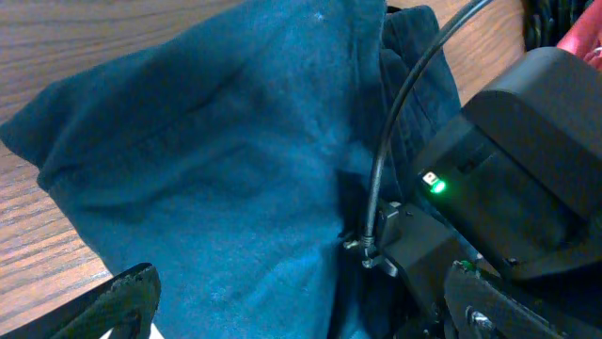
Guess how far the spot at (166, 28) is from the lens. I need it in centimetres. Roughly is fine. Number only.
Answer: 20
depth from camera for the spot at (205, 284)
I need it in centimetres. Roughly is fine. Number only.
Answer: 19
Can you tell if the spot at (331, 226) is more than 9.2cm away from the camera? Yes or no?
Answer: Yes.
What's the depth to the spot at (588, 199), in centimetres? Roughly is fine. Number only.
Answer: 8
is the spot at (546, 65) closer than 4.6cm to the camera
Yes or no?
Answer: No.
